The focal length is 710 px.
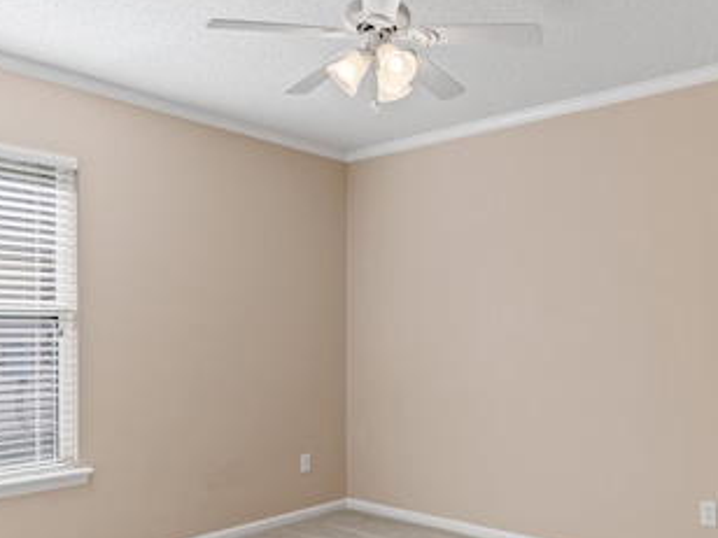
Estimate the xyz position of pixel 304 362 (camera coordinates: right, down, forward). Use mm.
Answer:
(-340, 626, 4656)

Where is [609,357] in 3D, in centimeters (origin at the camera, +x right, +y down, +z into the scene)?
(133, 47, 356)

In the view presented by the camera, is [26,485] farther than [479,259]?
No

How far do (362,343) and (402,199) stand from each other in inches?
40.0

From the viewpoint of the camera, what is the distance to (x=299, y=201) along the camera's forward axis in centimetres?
471

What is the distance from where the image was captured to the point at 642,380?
342 cm

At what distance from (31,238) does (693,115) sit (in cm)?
322

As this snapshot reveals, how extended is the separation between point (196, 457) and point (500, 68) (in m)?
2.65

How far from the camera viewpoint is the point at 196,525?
400 centimetres

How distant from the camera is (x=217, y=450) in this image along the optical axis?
163 inches

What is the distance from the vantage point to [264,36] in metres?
3.13

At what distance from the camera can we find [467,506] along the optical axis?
163 inches

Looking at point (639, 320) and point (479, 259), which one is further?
point (479, 259)

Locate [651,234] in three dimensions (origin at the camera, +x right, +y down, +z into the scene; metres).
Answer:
(1.48, -0.17, 3.45)

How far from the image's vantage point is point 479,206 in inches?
167

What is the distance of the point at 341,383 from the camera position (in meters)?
4.89

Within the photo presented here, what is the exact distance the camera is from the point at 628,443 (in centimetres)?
344

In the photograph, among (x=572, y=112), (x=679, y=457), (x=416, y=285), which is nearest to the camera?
(x=679, y=457)

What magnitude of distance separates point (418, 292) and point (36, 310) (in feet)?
7.08

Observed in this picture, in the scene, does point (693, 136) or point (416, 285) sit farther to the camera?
point (416, 285)

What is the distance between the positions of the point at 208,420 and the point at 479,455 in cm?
160

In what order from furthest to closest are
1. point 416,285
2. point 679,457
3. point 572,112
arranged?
point 416,285 > point 572,112 > point 679,457

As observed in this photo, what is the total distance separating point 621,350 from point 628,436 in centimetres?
45
